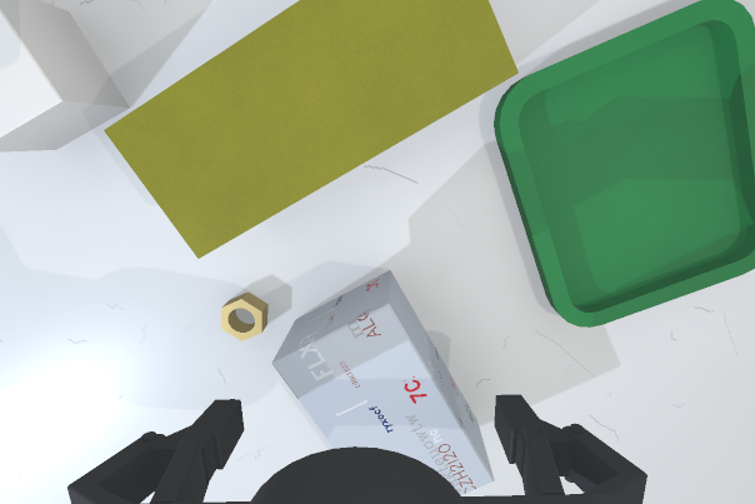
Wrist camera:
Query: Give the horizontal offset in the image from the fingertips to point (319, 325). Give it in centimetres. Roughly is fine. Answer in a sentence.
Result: Seen from the wrist camera, point (319, 325) is offset from the fingertips by 2 centimetres to the left.
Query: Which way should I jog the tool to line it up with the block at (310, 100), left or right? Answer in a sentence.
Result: Aligning the TCP with the block at (310, 100) requires a shift to the left.
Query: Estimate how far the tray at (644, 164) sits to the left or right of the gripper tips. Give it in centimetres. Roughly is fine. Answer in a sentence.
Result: To be in line with the tray at (644, 164), the fingertips should slide 12 centimetres to the right.
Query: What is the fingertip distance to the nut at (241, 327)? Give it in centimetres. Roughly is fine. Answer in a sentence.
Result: From the fingertips, the distance to the nut at (241, 327) comes to 8 centimetres.
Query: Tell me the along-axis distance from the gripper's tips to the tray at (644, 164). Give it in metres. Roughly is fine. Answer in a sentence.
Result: The approach-axis offset between the TCP and the tray at (644, 164) is 0.03 metres.
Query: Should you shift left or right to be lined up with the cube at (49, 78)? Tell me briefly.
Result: The cube at (49, 78) is positioned to the gripper's left.
